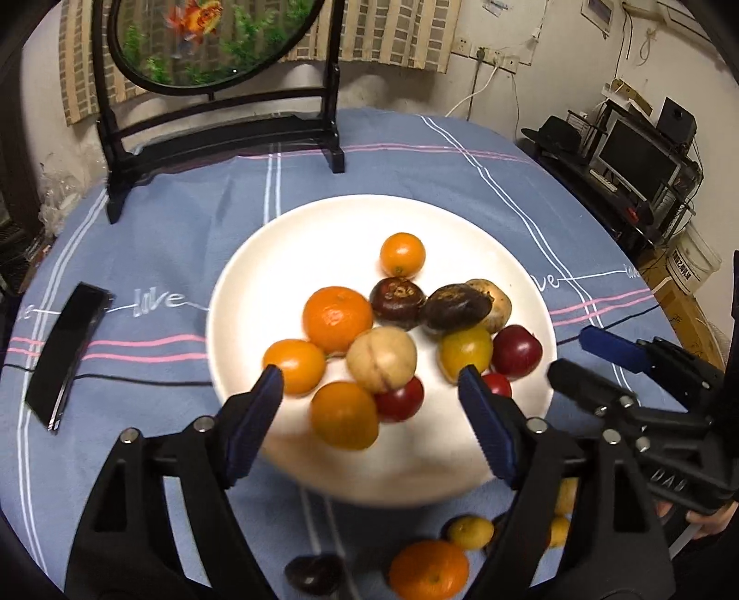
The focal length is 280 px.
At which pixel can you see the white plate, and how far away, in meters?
(287,240), 0.232 meters

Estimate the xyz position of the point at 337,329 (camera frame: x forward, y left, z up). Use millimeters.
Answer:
(167, 19, -22)

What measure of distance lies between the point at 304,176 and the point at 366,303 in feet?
0.820

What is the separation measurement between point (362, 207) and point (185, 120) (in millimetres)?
978

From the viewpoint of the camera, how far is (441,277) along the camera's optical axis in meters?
0.247

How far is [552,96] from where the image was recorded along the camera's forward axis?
914mm

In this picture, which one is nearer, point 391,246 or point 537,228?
point 391,246

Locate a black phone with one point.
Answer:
[65,351]

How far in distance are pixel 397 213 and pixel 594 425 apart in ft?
0.903

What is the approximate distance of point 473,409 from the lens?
0.307 ft

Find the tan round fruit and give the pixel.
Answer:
[381, 359]

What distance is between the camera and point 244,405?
0.264 ft

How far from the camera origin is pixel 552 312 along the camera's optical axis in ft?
0.786

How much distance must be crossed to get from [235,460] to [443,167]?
0.423 meters

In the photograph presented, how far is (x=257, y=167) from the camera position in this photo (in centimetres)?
35.3

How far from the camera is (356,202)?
0.853 feet

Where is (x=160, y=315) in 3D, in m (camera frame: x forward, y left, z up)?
(0.183, 0.168, -0.019)

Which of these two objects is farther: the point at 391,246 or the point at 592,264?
the point at 592,264

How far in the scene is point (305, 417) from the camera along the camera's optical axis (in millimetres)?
162

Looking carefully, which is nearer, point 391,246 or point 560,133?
point 391,246
